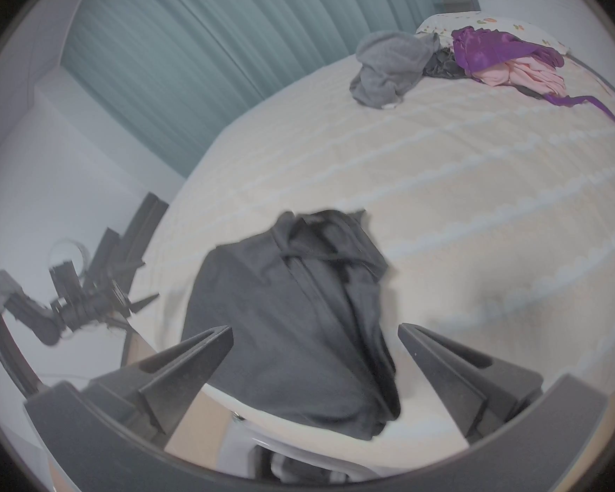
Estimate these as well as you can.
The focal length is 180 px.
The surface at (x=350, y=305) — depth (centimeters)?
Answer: approx. 15.4 centimeters
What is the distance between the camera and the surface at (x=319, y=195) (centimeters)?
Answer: approx. 25.4 centimeters
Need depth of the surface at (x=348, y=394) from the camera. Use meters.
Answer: approx. 0.115 meters
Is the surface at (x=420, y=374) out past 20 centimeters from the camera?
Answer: no
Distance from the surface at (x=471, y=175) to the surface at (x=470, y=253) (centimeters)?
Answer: approx. 9.4 centimeters
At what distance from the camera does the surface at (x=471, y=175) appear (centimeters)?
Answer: approx. 14.7 centimeters
